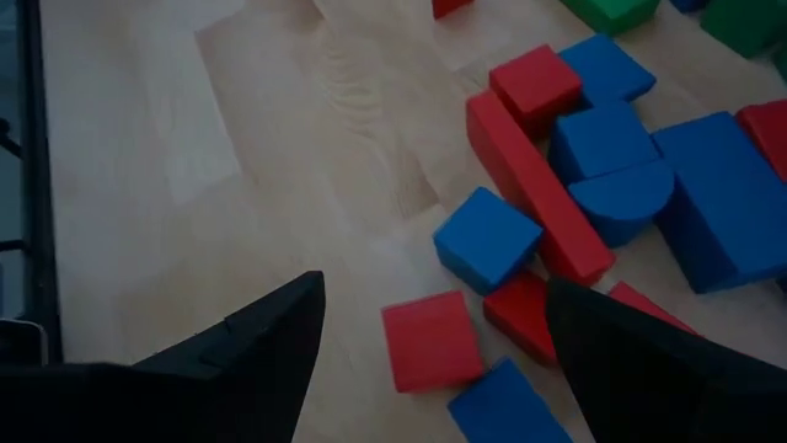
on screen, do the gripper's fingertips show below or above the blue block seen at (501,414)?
The gripper's fingertips appear above the blue block seen at (501,414) in the photo.
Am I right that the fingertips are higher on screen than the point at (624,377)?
Yes.
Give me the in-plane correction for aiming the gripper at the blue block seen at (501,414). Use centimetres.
2.5 centimetres to the right and 5.3 centimetres down.
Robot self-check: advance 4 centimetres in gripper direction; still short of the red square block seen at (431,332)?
No
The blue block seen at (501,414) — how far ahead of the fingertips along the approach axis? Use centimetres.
About 0.8 centimetres along the axis.
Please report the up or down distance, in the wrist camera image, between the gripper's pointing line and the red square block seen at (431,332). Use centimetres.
Offset is 2.9 centimetres down.
